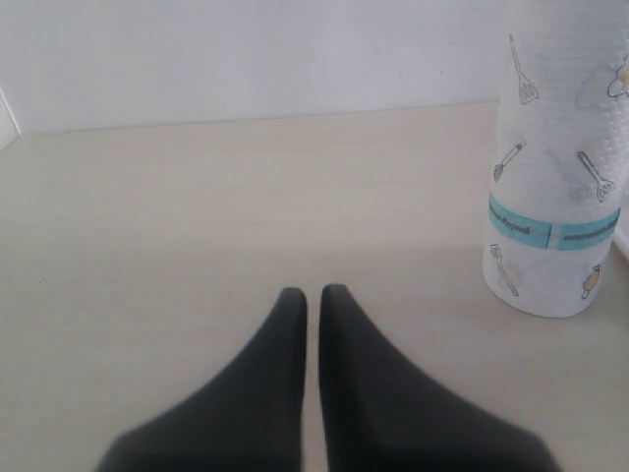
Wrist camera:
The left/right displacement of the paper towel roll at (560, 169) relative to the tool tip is 14.2 centimetres to the right.
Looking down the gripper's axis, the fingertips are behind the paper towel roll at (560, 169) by 17.3 centimetres.
